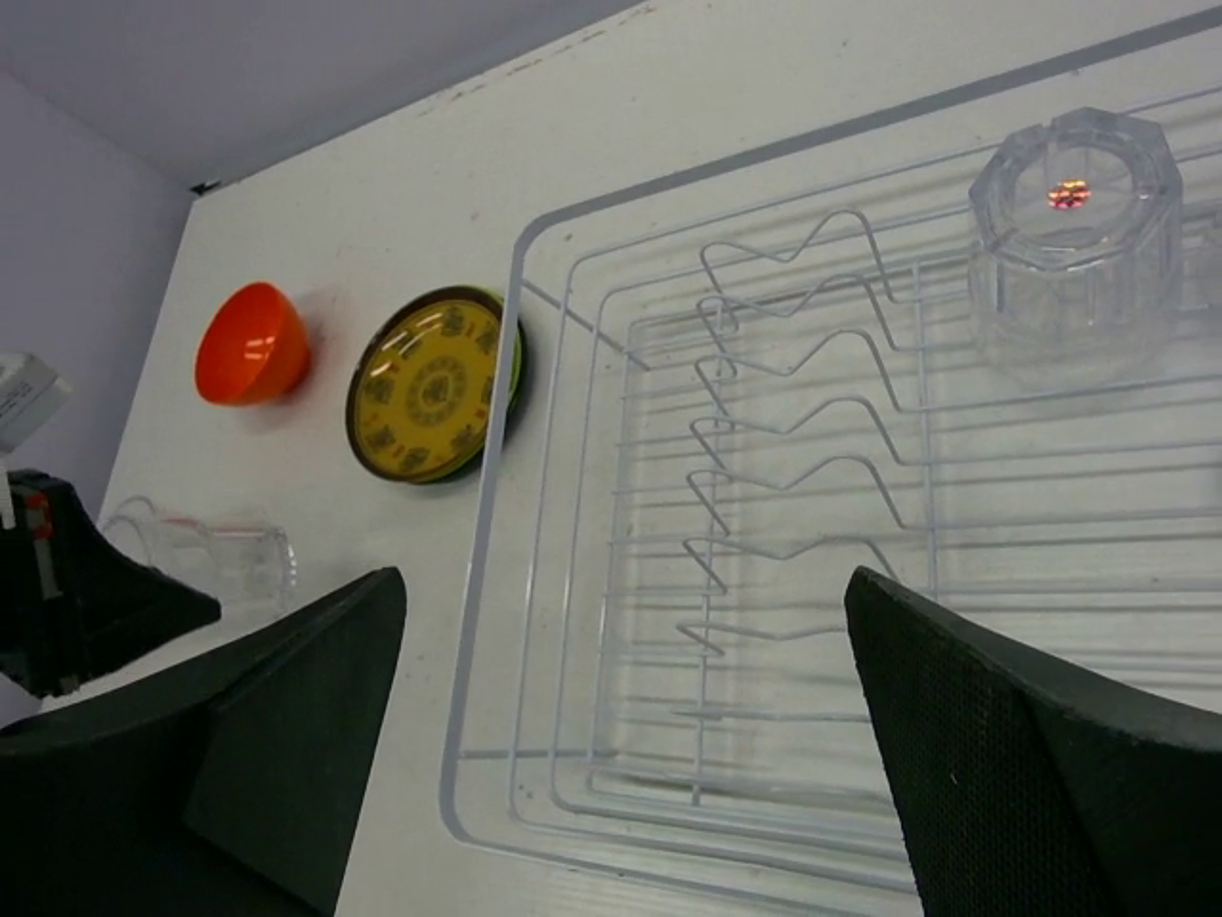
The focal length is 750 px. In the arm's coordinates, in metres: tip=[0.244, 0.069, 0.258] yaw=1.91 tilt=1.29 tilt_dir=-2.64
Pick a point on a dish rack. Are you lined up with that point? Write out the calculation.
Dish rack: at (770, 411)
Where the gripper would land if lowered vertically: (890, 674)
Gap right in the picture ≈ -0.047 m
Gap up in the picture ≈ 0.146 m
Picture right, in the arm's axes = (cos(yaw), sin(yaw)) = (cos(1.91), sin(1.91)) = (-0.333, 0.943)
Picture up, in the arm's axes = (-sin(yaw), cos(yaw)) = (-0.943, -0.333)
Move = gap right × picture right + gap up × picture up = -0.047 × (-0.333, 0.943) + 0.146 × (-0.943, -0.333) = (-0.122, -0.093) m
Target = tip + move = (0.244, 0.069) + (-0.122, -0.093) = (0.122, -0.024) m
Distance to move = √((-0.122)² + (-0.093)²) = 0.153 m
Lined up (within 0.02 m)? 0.153 ≥ 0.02, so no
